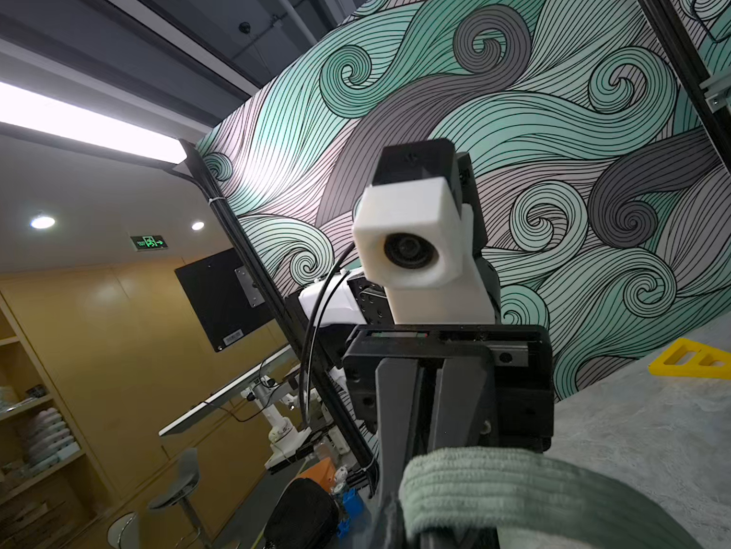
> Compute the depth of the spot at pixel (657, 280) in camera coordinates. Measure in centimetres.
63.8
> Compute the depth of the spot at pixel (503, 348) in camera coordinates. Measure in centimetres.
15.0
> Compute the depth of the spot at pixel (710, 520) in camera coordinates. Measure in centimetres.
31.3
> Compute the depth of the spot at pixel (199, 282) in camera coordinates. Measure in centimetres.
103.6
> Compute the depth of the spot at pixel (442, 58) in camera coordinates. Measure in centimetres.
69.7
